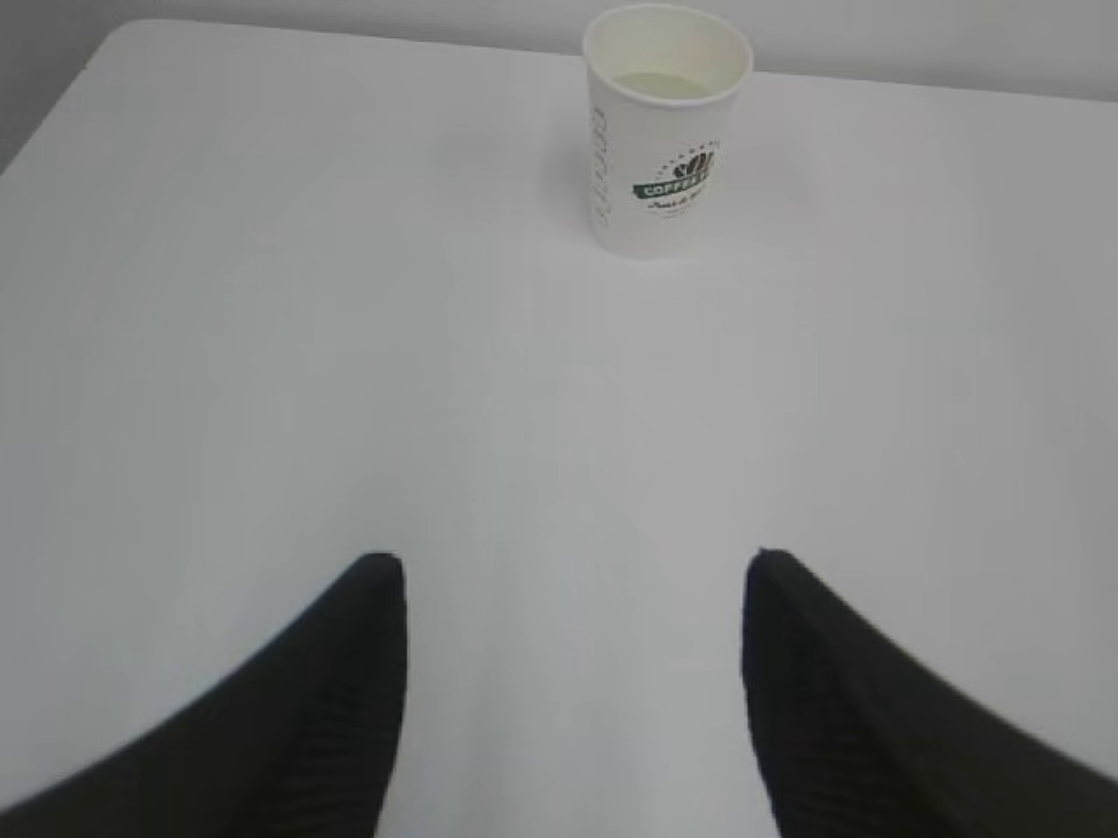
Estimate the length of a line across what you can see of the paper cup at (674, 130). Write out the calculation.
Physical size ~ 7.2 cm
Endpoints: (589, 130), (729, 130)
Size in pixels = 729 - 589 = 140 px
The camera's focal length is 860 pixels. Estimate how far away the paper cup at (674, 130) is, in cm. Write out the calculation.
Distance = focal length * physical size / size in pixels = 860 * 7.2 / 140 = 44.2 cm
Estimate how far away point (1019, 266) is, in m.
0.51
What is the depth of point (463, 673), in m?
0.35
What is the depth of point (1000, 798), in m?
0.07
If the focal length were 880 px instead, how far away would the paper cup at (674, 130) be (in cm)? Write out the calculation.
Distance = focal length * physical size / size in pixels = 880 * 7.2 / 140 = 45.3 cm
